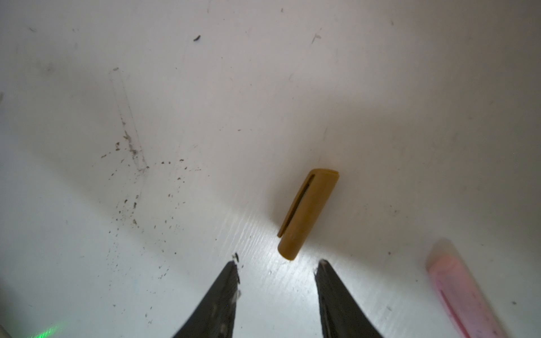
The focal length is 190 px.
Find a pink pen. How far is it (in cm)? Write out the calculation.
Position in the image: (468, 311)
Opposite edges: (447, 313), (480, 293)
Size in the image = sqrt((480 - 447)**2 + (313 - 293)**2) = 39 px
Real size ~ 1.9 cm
Distance = focal length * real size / size in the image = 190 * 1.9 / 39 = 9.3 cm
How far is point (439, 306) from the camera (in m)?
0.106
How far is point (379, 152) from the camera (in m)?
0.110
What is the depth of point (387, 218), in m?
0.110
